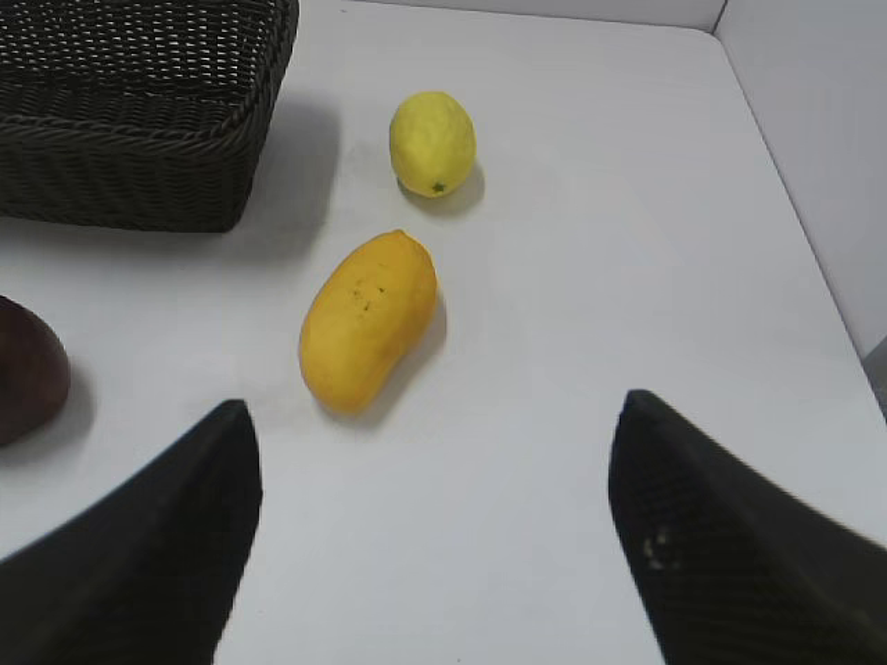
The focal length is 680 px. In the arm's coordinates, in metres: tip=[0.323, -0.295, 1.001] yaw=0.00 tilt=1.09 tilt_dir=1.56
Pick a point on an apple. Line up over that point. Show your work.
Apple: pixel (29, 376)
Going straight down, the gripper lands: below the picture
Error right in the picture ~ -0.193 m
Error up in the picture ~ 0.131 m
Picture right, in the arm's axes = (cos(yaw), sin(yaw)) = (cos(0.00), sin(0.00)) = (1.000, 0.000)
Picture up, in the arm's axes = (-sin(yaw), cos(yaw)) = (0.000, 1.000)
Move = error right * picture right + error up * picture up = -0.193 * (1.000, 0.000) + 0.131 * (0.000, 1.000) = (-0.193, 0.131) m
New position = tip + move = (0.323, -0.295) + (-0.193, 0.131) = (0.130, -0.164) m
Distance to move = sqrt((-0.193)**2 + 0.131**2) = 0.233 m
Lined up to begin with (within 0.02 m)? 0.233 >= 0.02, so no
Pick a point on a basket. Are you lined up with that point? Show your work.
Basket: pixel (139, 154)
Going straight down, the gripper lands: below the picture
Error right in the picture ~ -0.159 m
Error up in the picture ~ 0.253 m
Picture right, in the arm's axes = (cos(yaw), sin(yaw)) = (cos(0.00), sin(0.00)) = (1.000, 0.000)
Picture up, in the arm's axes = (-sin(yaw), cos(yaw)) = (0.000, 1.000)
Move = error right * picture right + error up * picture up = -0.159 * (1.000, 0.000) + 0.253 * (0.000, 1.000) = (-0.159, 0.253) m
New position = tip + move = (0.323, -0.295) + (-0.159, 0.253) = (0.164, -0.042) m
Distance to move = sqrt((-0.159)**2 + 0.253**2) = 0.299 m
Lined up (within 0.02 m)? 0.299 >= 0.02, so no
